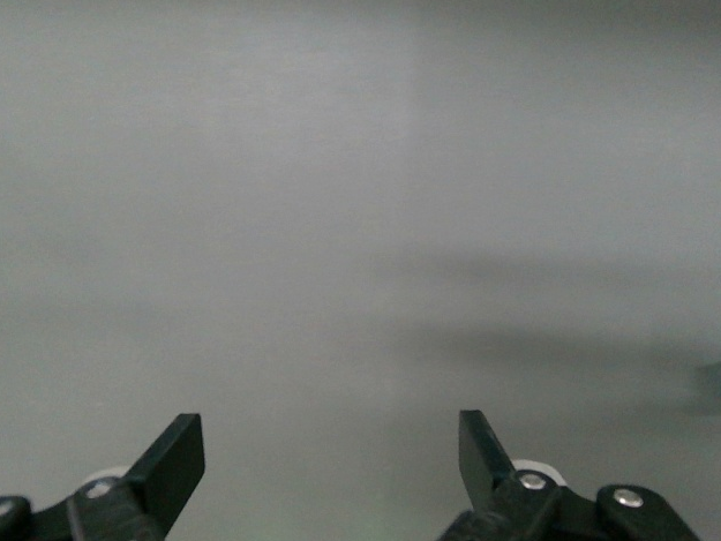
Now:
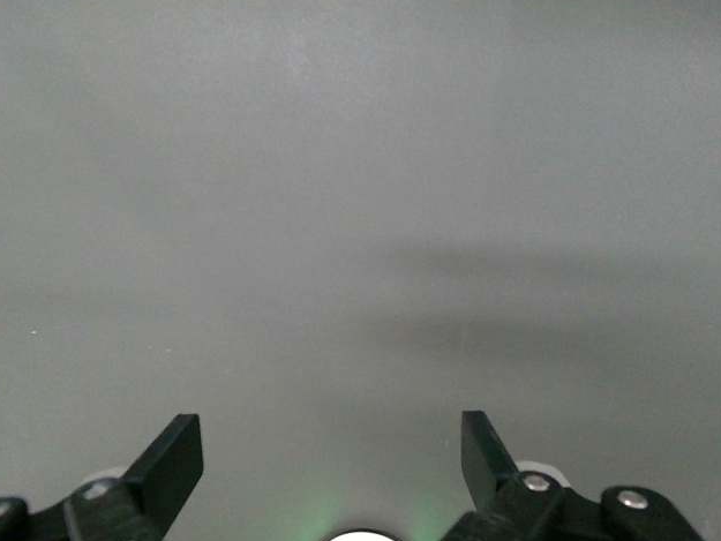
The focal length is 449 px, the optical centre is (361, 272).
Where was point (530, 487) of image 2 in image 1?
on the gripper
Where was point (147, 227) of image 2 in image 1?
[74, 284]
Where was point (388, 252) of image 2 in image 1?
[309, 307]
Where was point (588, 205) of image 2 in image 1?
[502, 261]
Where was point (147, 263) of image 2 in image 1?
[75, 318]
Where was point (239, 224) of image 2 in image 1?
[163, 280]
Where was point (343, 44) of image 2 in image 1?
[254, 109]
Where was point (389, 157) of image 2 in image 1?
[304, 216]
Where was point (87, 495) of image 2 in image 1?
on the gripper
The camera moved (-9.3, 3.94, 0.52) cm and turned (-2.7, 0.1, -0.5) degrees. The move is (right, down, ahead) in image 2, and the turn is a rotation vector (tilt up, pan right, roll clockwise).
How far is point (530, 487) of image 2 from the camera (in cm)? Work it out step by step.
Same point in image 1: it moves with the camera, so can't triangulate
Depth by eye ≈ 10.4 cm
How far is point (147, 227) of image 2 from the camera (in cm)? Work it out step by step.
Same point in image 1: (74, 284)
Lens distortion: small
Corrected for the turn = (74, 284) rotated by (2.7, -0.1, 0.5) degrees = (73, 260)
Shift in x = 73 − 147 = -74 px
Pixels from centre = 73 − 361 = -288 px
Depth = (focal length × move right − pixels from centre × move ahead) / shift = (449 × (-9.3) − (-288) × 0.52) / (-74) = (-4175.7 − (-149.76)) / (-74) = -4025.94 / (-74) = 54.4 cm
